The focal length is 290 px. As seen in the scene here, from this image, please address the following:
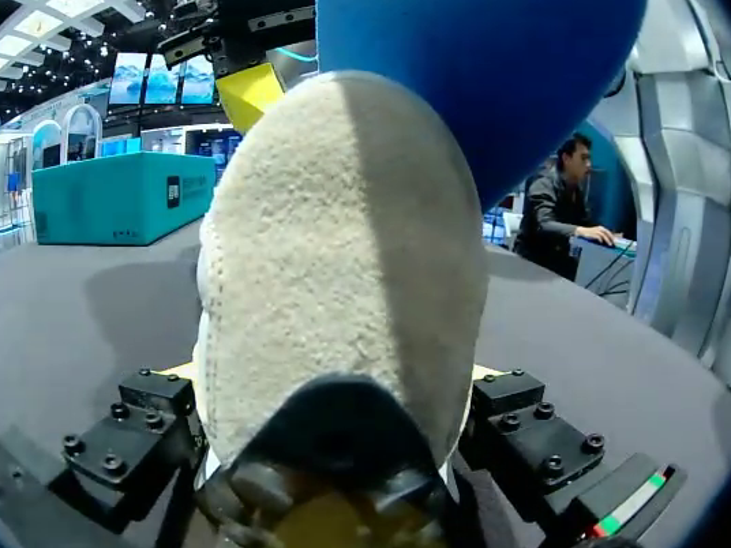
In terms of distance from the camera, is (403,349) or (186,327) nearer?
(403,349)

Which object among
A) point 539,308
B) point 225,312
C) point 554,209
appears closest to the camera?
point 225,312

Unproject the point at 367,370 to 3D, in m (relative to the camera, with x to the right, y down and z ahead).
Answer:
(0.001, 0.016, 0.048)

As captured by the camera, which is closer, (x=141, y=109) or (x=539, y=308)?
(x=539, y=308)

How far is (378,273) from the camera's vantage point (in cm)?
4.9

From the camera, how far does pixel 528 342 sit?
195 mm

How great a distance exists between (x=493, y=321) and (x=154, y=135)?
19.370ft

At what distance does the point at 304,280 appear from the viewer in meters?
0.048

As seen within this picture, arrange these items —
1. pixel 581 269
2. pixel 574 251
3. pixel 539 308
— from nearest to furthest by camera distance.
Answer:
1. pixel 539 308
2. pixel 581 269
3. pixel 574 251

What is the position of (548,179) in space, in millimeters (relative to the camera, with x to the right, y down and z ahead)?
(986, -479, 1249)

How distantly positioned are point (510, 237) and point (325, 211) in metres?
1.726

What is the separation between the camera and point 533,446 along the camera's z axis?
4.7 centimetres

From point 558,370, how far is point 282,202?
0.202 metres

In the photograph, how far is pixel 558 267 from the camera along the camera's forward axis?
1.205 m

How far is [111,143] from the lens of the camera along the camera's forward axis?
3275 mm

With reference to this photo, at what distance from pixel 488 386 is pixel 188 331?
0.185m

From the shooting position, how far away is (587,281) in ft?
2.966

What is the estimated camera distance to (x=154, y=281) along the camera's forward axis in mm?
234

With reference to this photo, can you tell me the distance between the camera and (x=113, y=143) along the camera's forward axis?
10.851ft

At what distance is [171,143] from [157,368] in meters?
5.654

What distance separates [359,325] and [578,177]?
1667 mm

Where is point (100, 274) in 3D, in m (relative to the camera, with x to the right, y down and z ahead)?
(-0.296, 0.007, 0.222)

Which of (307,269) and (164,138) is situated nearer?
(307,269)
